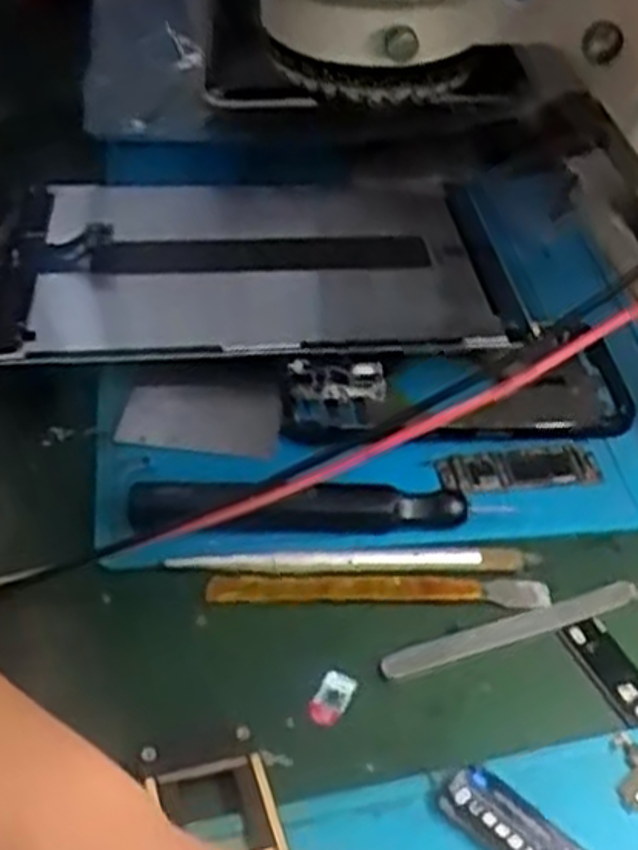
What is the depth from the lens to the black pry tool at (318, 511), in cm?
39.6
